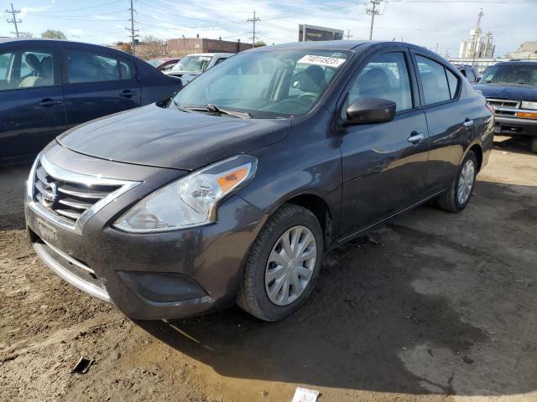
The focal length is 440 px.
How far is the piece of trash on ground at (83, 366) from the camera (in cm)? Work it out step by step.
Opposite edges: (87, 357), (74, 373)
Physical span ≈ 11.0 cm
Apparent span = √((87 − 74)² + (373 − 357)²) = 21 px
Distance from the camera = focal length × physical span / apparent span = 440 × 11.0 / 21 = 230.5 cm
